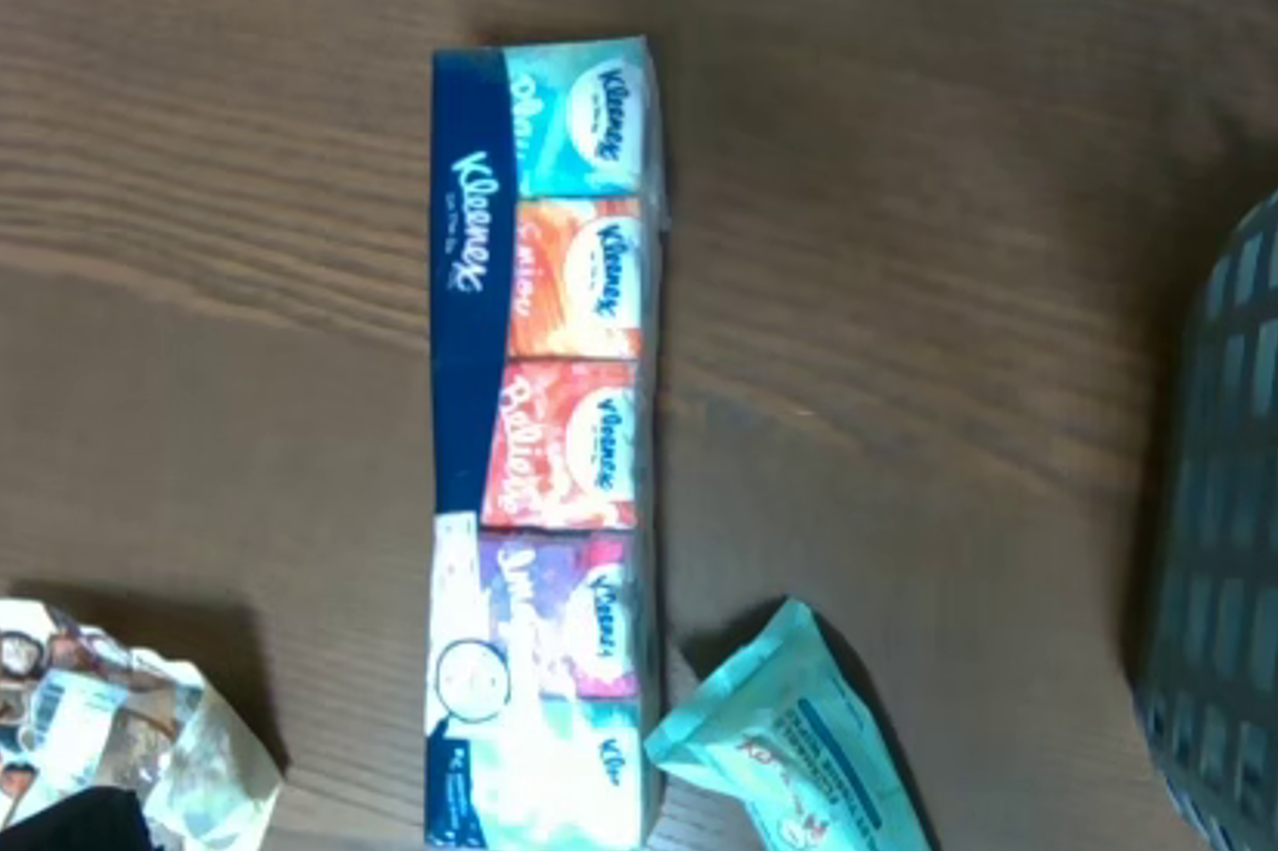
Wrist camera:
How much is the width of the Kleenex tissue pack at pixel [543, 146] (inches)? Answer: 2.8
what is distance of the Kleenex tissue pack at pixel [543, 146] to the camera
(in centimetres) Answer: 32.8
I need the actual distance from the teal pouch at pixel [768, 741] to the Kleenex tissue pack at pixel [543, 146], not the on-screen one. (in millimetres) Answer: 208
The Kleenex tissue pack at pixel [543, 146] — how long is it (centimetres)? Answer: 26.4
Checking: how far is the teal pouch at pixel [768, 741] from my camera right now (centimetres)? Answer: 32.8
